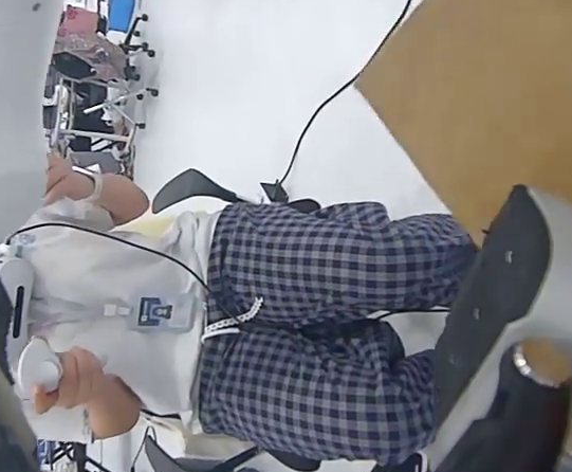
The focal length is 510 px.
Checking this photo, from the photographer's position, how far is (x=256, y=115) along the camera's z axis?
2.025 m

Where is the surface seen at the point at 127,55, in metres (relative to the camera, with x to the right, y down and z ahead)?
(-1.130, -1.254, 3.333)

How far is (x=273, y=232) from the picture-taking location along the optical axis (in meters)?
0.770

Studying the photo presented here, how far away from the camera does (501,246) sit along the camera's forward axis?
99mm

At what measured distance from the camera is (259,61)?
2004mm

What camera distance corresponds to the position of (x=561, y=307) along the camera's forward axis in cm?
8.2

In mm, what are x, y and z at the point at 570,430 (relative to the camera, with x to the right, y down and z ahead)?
(43, 30, 81)

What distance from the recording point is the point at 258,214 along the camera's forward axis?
0.819 m

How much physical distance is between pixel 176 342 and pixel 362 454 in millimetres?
316

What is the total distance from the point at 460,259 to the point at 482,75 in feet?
1.926

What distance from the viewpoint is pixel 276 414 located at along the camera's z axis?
0.743 metres

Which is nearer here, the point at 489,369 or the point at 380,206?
the point at 489,369

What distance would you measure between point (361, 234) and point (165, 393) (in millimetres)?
396

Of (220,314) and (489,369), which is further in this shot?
(220,314)

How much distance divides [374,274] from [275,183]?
3.980 feet

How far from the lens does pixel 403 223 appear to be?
0.723 m

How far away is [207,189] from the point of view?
2.943 feet

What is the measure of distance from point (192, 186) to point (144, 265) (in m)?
0.194

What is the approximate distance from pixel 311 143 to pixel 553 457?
1.633 meters

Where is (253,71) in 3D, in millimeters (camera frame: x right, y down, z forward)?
(-155, -688, 2053)
